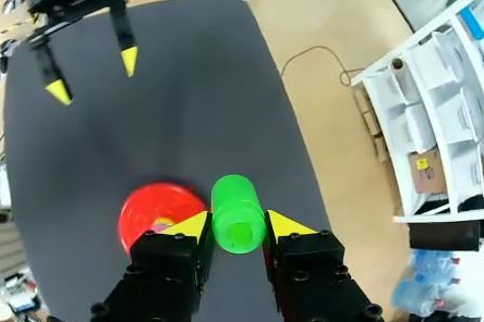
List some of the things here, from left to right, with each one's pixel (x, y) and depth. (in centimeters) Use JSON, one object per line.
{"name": "red plate", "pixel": [157, 207], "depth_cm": 36.4}
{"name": "cardboard box", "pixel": [361, 98], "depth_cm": 147.2}
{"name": "cardboard box", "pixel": [374, 128], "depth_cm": 141.9}
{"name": "cardboard box", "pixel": [383, 155], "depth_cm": 139.3}
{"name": "white plastic bin", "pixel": [391, 89], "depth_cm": 124.9}
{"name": "white plastic bin", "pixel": [411, 131], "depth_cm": 113.3}
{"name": "cardboard box", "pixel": [426, 169], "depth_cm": 118.8}
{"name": "white plastic bin", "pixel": [434, 70], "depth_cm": 90.2}

